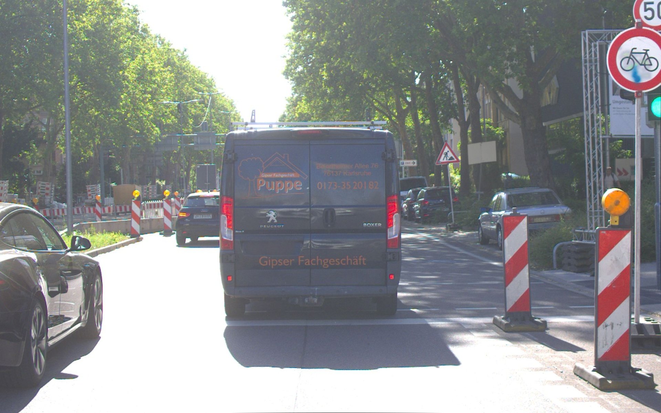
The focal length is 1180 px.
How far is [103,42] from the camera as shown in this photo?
7623 centimetres

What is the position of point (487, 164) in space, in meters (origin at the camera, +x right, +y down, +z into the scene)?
(6.42, -1.51, 47.60)

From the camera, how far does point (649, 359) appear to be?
10.4 metres

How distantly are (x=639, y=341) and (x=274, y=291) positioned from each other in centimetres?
460

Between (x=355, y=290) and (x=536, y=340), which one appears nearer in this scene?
(x=536, y=340)

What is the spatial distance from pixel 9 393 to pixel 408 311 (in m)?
6.70

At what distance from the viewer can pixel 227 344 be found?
11352 mm

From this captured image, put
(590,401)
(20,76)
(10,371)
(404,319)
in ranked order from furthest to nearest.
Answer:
1. (20,76)
2. (404,319)
3. (590,401)
4. (10,371)

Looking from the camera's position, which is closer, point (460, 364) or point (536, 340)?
point (460, 364)

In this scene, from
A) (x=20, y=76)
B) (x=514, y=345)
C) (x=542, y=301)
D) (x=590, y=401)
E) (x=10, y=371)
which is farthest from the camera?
(x=20, y=76)

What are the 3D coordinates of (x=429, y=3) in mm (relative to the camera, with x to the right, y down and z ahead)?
(3060, -5942, 35505)

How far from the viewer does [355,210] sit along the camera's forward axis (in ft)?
41.3

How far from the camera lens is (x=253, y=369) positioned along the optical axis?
984 cm

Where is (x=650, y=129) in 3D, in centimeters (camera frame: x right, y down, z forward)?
(530, -120, 1945)

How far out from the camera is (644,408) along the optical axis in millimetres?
8260

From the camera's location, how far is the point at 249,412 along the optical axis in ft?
26.0

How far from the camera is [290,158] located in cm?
1263

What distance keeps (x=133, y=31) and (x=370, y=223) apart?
225 ft

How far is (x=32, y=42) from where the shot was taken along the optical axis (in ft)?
199

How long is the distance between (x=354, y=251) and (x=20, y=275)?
5012 millimetres

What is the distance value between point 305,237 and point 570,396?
4.68 m

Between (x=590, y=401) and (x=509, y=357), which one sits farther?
(x=509, y=357)

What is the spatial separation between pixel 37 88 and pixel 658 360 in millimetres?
59939
